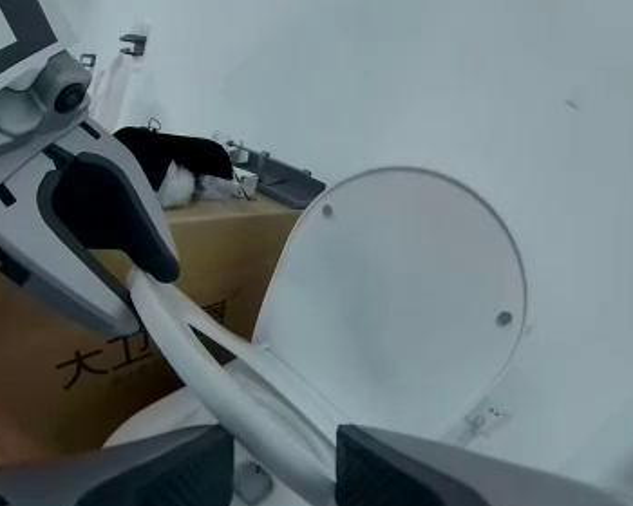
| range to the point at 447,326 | 330 mm |
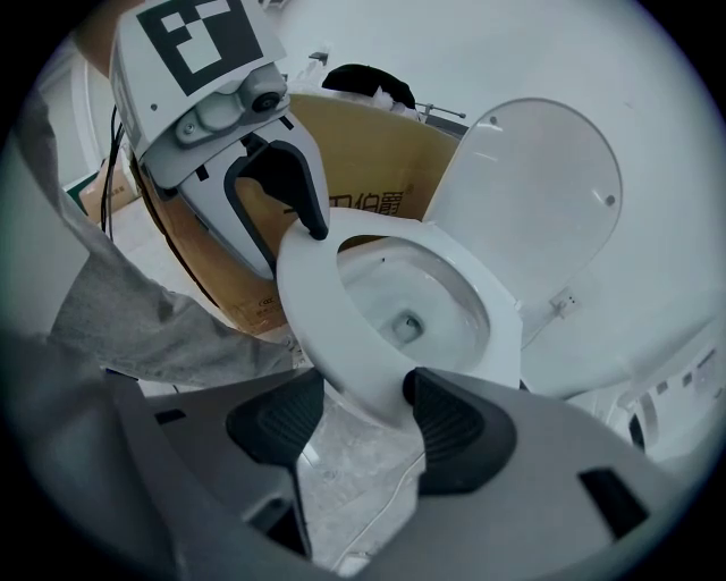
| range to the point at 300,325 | 105 mm |
